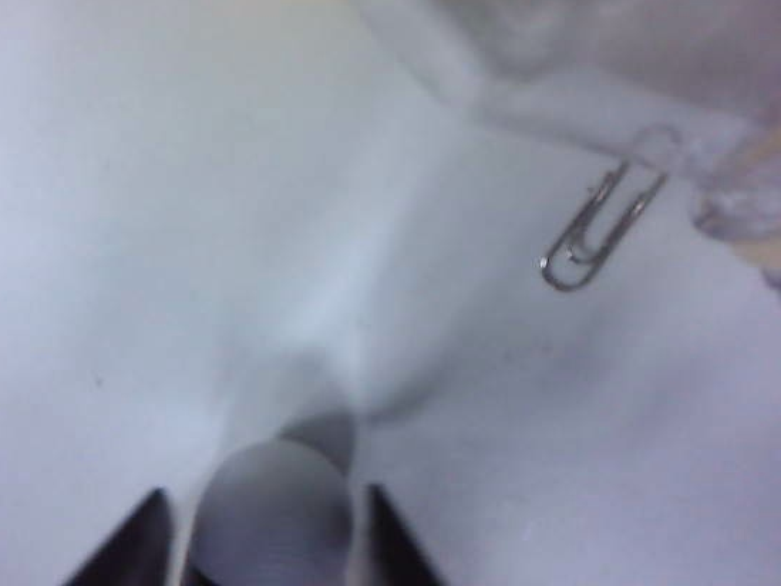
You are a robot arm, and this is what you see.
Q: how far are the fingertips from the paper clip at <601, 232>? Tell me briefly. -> roughly 0.07 m
